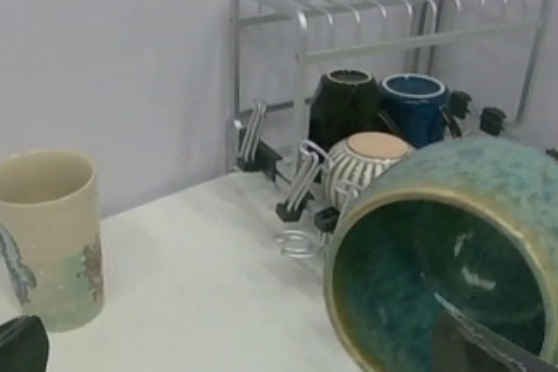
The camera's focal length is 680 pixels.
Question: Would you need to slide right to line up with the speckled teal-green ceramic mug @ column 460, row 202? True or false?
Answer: true

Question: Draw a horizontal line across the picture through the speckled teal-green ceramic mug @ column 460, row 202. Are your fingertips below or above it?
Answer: below

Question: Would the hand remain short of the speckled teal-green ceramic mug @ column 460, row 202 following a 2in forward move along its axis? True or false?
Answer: true

